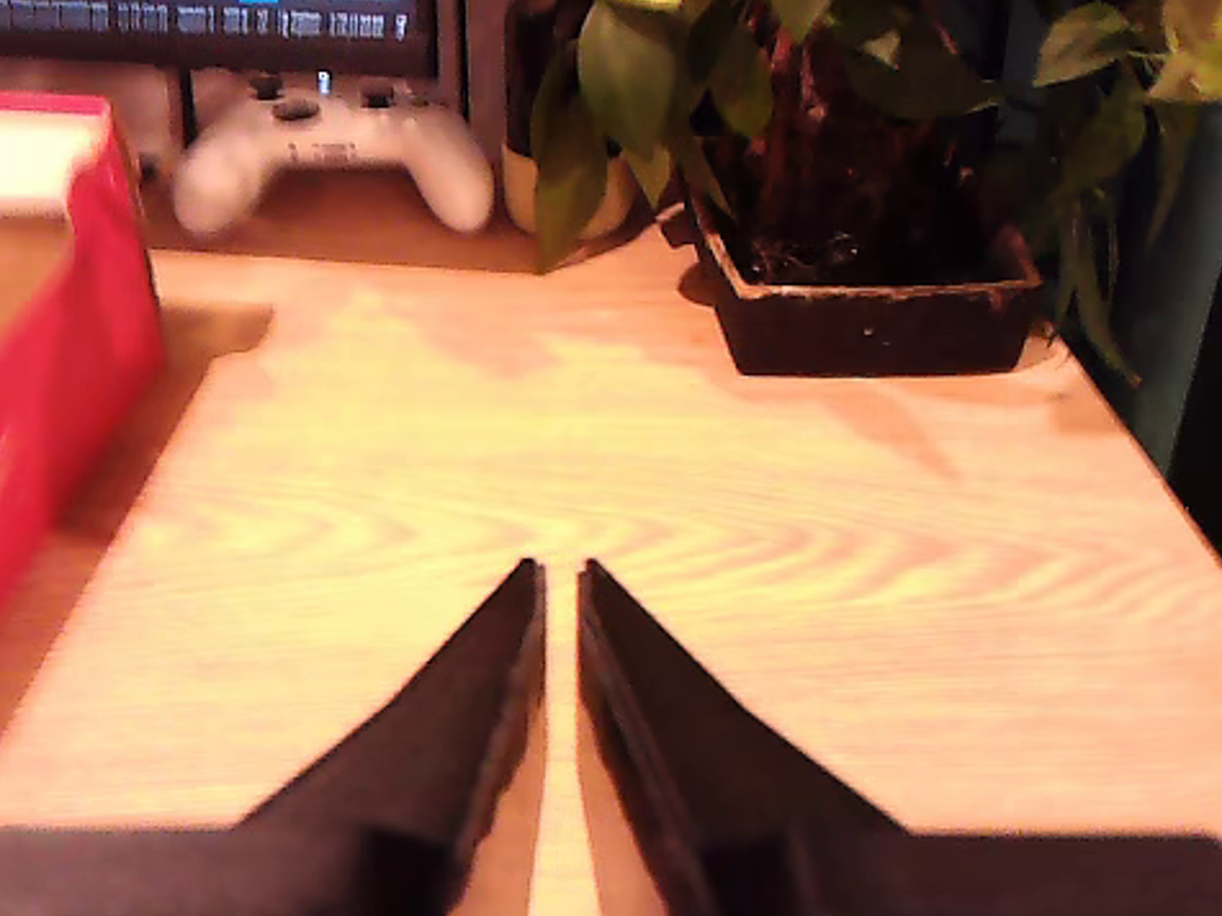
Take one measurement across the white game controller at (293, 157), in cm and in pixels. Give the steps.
Actual size ≈ 14.8 cm
Edges: (180, 161), (481, 152)
Size in pixels = √((481 − 180)² + (161 − 152)²) = 301 px
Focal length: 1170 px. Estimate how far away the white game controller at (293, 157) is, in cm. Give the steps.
Depth = focal length × actual size ÷ size in pixels = 1170 × 14.8 ÷ 301 = 57.5 cm
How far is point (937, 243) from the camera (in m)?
0.53
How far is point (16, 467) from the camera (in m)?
0.36
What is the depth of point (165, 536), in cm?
38.9
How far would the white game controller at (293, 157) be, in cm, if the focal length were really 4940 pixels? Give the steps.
Depth = focal length × actual size ÷ size in pixels = 4940 × 14.8 ÷ 301 = 242.9 cm
